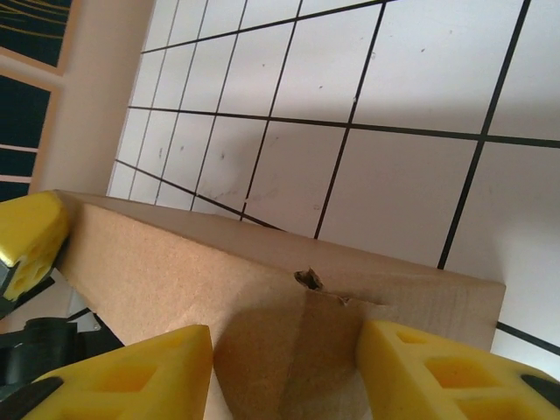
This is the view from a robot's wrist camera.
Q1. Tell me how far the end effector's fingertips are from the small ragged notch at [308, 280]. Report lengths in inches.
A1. 0.9 inches

